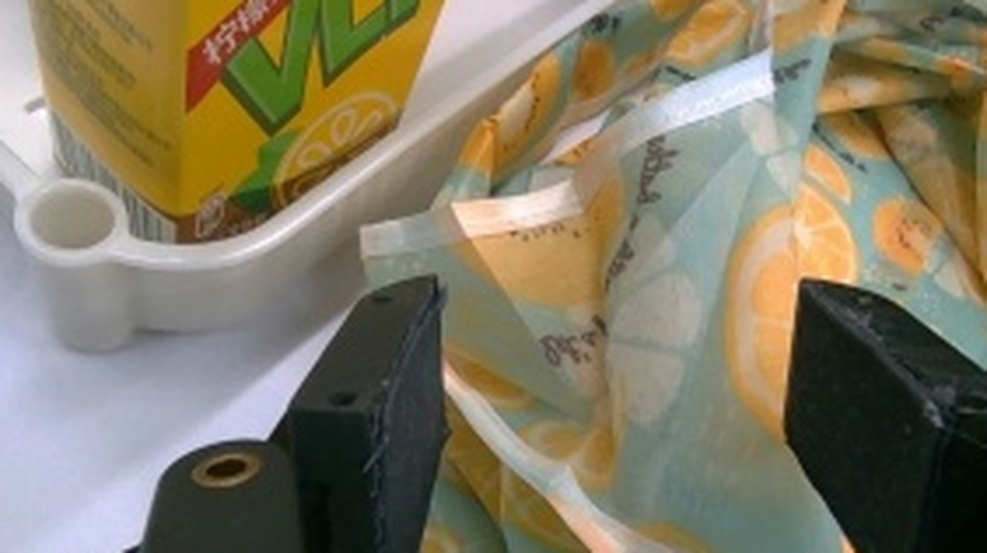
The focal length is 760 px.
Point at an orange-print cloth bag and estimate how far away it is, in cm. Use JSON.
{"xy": [943, 131], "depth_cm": 28.5}
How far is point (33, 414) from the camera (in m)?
0.147
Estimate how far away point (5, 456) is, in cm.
14.2
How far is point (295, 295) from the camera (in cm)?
17.7
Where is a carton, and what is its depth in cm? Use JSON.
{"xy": [236, 19], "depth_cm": 11.5}
